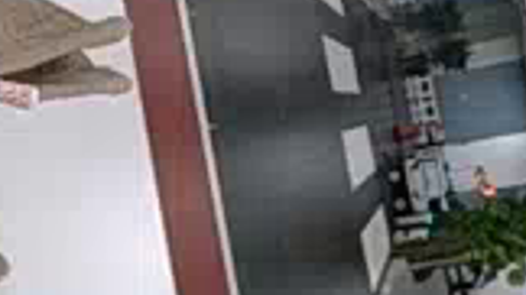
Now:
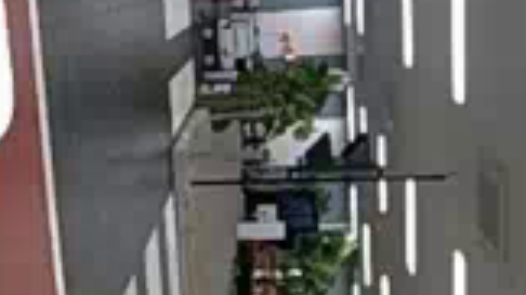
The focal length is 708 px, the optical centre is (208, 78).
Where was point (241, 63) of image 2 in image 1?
[435, 203]
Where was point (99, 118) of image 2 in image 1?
[290, 283]
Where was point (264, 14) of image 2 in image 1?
[452, 147]
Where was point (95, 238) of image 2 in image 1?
out of view
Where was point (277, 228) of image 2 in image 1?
out of view
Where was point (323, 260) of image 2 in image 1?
out of view
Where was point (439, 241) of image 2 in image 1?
out of view
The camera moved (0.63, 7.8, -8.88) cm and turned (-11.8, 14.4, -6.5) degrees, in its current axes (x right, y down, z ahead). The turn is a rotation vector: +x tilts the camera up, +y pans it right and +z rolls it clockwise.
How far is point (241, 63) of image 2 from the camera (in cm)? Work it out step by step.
Match in image 1: (435, 203)
Lens distortion: small
With the camera's turn undone = (435, 203) rotated by (11.8, -14.4, 6.5) degrees = (241, 67)
Disparity in y = 67 − 63 = 4 px, too small to triangulate
Depth ≈ 1006.5 cm
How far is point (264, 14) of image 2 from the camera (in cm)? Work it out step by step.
Match in image 1: (452, 147)
Lens distortion: small
With the camera's turn undone = (452, 147) rotated by (11.8, -14.4, 6.5) degrees = (264, 16)
Disparity in y = 16 − 14 = 2 px, too small to triangulate
Depth ≈ 1643.5 cm
